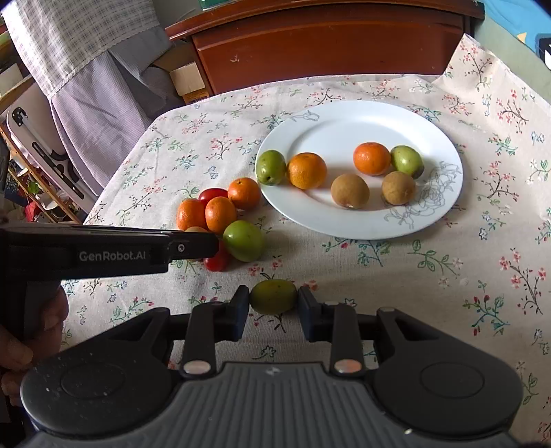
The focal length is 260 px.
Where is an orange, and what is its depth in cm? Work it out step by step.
Position in the image: (307, 168)
Endpoints: (287, 170), (326, 170)
Size in the image = 326 - 287 = 39 px
Actual size ~ 3.3 cm
Distance = focal length * actual size / size in the image = 260 * 3.3 / 39 = 22.0 cm
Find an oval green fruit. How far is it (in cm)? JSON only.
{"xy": [406, 159], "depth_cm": 18.8}
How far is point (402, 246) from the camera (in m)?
0.175
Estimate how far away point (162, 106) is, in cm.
54.4
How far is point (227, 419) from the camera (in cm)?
4.0
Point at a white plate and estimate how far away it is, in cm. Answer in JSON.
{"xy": [330, 129], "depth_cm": 27.2}
